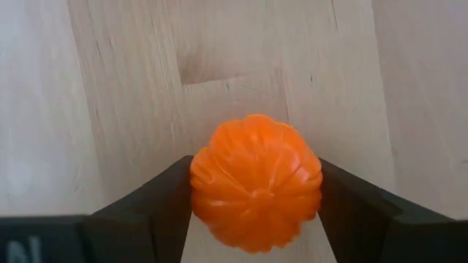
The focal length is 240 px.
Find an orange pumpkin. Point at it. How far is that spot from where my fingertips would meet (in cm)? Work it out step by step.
Where the fingertips would meet: at (256, 170), depth: about 10.9 cm
Orange pumpkin: at (256, 172), depth: about 7.8 cm
Ahead = object depth - fingertip depth = 7.8 - 10.9 = -3.1 cm
Right of the fingertips: about -0.3 cm
Down from the fingertips: about -0.4 cm
Straight-line distance = sqrt(ahead^2 + right^2 + down^2) = sqrt((-3.1)^2 + (-0.3)^2 + (-0.4)^2) = 3.1 cm
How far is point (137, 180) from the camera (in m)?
0.12
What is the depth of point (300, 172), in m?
0.08
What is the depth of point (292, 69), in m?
0.11
